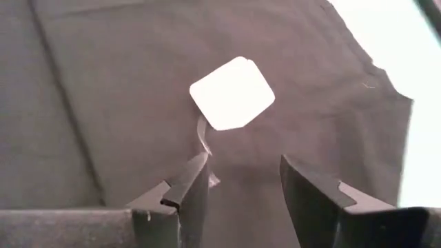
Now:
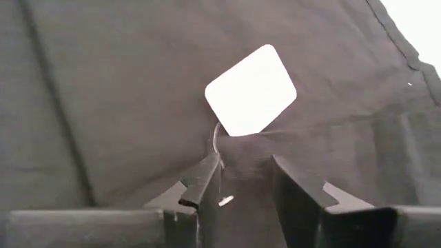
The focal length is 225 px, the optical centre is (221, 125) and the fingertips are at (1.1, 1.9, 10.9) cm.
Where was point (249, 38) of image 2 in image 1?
[228, 48]
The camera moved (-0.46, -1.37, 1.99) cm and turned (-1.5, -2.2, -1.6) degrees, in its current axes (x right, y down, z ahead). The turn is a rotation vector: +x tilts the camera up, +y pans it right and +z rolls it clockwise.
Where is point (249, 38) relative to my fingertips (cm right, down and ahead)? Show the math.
Match in image 1: (228, 48)
Lens distortion: too large to triangulate
Estimated depth ≈ 15.6 cm
Right of the camera = (x − centre x) × depth ÷ focal length = (249 − 221) × 15.6 ÷ 225 = 1.9 cm
Down from the camera = (y − centre y) × depth ÷ focal length = (38 − 125) × 15.6 ÷ 225 = -6.0 cm
From the fingertips = (right, down, depth) − fingertips = (1.9, -6.0, 15.6) − (1.1, 1.9, 10.9) = (0.8, -7.9, 4.7) cm
Between the fingers? no
